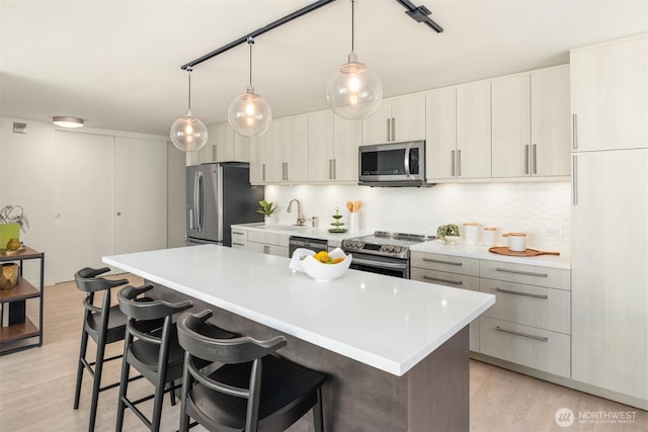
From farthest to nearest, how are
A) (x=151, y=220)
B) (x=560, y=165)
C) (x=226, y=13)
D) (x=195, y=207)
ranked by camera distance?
(x=151, y=220), (x=195, y=207), (x=560, y=165), (x=226, y=13)

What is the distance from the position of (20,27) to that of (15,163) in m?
3.78

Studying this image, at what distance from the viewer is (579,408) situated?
2482mm

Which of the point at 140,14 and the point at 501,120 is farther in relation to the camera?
the point at 501,120

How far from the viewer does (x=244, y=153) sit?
5422 millimetres

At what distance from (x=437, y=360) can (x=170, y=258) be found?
2035 millimetres

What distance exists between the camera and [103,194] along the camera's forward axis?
6.11 m

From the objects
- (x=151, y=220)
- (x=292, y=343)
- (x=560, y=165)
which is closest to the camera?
(x=292, y=343)

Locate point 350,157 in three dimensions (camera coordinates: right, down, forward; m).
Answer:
(0.30, -0.65, 4.20)

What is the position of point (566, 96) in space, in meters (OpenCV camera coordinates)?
(1.83, -0.90, 2.85)

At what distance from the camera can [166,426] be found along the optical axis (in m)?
2.28

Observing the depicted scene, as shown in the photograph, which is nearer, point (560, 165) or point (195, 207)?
point (560, 165)

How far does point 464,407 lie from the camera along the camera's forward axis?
183cm

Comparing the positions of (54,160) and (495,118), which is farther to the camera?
(54,160)

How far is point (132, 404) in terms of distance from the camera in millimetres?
1980

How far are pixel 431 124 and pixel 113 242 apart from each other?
17.7ft

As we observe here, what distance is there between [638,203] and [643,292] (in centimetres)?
57

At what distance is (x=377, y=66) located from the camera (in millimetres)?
2998

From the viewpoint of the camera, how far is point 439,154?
3.51m

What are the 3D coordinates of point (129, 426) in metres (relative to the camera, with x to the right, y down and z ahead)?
(-1.18, 1.28, 2.29)

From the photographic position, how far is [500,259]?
115 inches

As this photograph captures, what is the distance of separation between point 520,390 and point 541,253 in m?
1.07

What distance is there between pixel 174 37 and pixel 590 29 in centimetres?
263
